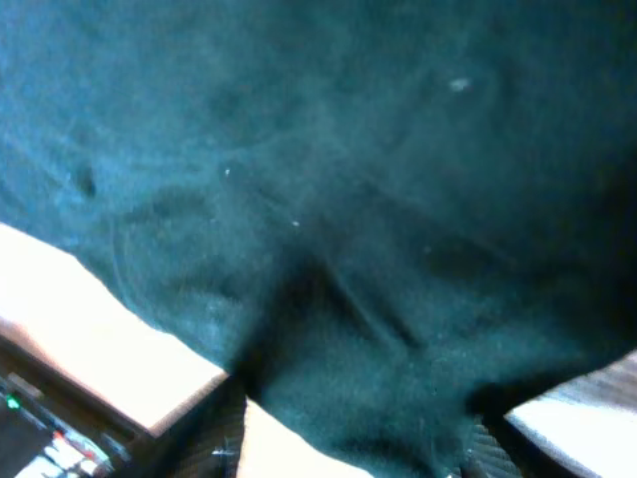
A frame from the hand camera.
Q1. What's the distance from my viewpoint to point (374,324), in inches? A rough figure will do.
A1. around 4 in

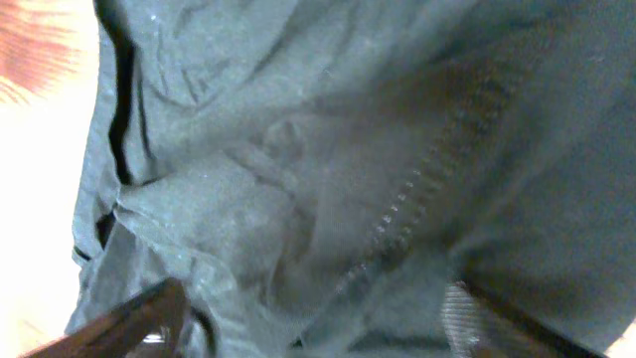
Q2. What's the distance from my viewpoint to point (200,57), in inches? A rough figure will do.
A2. around 8 in

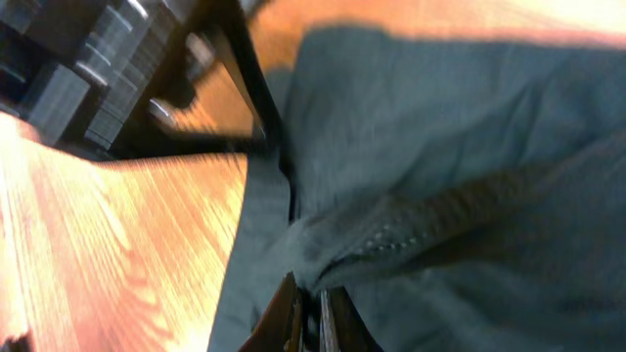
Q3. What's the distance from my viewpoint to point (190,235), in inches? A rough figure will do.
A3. around 12 in

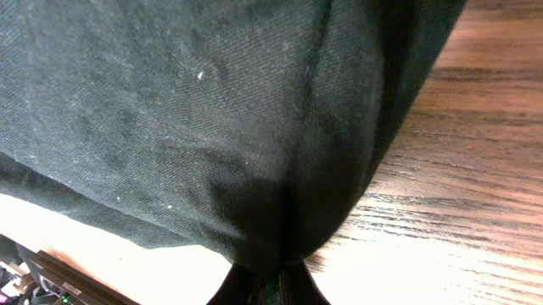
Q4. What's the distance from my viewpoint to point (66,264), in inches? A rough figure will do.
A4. around 17 in

